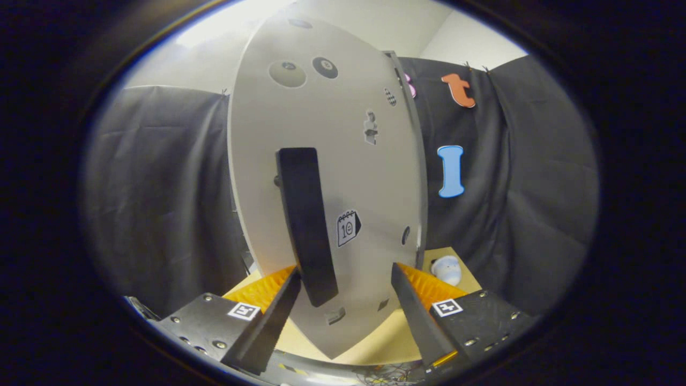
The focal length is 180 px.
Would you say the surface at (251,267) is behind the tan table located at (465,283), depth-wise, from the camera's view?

Yes.

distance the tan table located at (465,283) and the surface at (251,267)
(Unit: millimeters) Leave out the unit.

1208

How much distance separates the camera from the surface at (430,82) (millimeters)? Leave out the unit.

627

